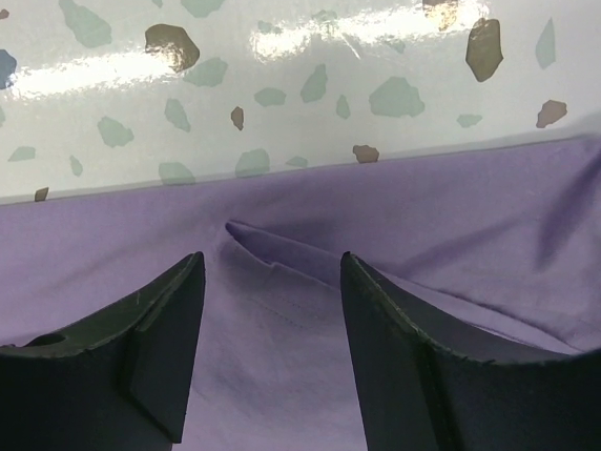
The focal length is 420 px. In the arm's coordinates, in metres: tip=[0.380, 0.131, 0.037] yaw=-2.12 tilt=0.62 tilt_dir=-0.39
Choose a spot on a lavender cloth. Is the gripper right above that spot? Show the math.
Lavender cloth: at (490, 234)
Going straight down, the gripper lands at: (278, 245)
Gap right in the picture ≈ 0.084 m
Gap up in the picture ≈ 0.007 m
Picture right, in the arm's axes = (cos(yaw), sin(yaw)) = (cos(-2.12), sin(-2.12)) = (-0.522, -0.853)
Picture up, in the arm's axes = (-sin(yaw), cos(yaw)) = (0.853, -0.522)
Move = gap right × picture right + gap up × picture up = 0.084 × (-0.522, -0.853) + 0.007 × (0.853, -0.522) = (-0.038, -0.075) m
Target = tip + move = (0.380, 0.131) + (-0.038, -0.075) = (0.342, 0.056) m
Length of the move = √((-0.038)² + (-0.075)²) = 0.084 m
Lined up (within 0.02 m)? 0.084 ≥ 0.02, so no
